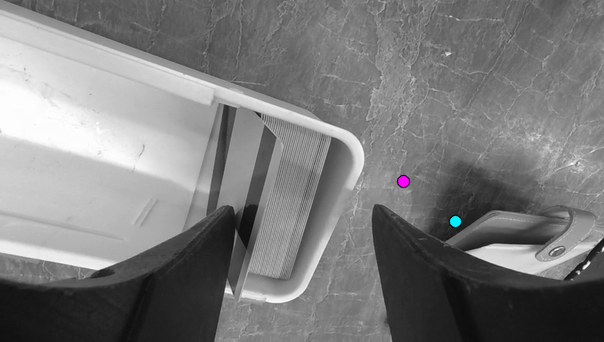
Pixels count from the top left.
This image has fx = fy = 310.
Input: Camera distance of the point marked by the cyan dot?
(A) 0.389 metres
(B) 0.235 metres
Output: (B) 0.235 metres
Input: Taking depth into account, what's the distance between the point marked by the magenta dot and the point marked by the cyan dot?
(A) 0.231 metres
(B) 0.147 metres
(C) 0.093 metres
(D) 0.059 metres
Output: (D) 0.059 metres
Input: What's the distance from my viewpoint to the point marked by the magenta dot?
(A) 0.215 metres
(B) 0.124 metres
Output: (A) 0.215 metres
